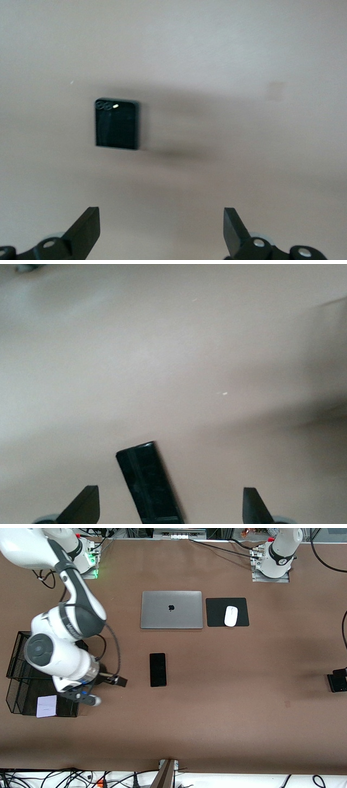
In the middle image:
Operator: Compute the distance along the gripper's forward axis from the finger tips to the phone at (150, 488).
Robot: about 9.2 in
Operator: What side-to-side motion aligns the claw with the phone at (150, 488)?
Robot: 2.0 in to the left
